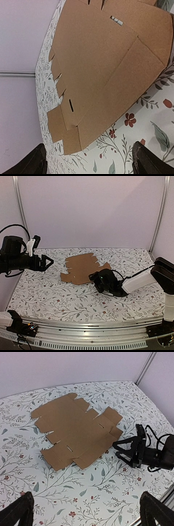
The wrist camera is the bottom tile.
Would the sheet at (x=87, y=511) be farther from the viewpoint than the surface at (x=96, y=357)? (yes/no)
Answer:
no
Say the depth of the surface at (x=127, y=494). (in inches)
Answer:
15.5 inches
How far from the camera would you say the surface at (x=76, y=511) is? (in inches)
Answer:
13.1 inches
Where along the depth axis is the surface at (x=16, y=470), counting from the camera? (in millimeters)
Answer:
351 millimeters
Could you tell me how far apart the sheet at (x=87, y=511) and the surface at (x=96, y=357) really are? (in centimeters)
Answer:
69.5 centimeters
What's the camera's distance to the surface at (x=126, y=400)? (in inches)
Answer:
26.7 inches
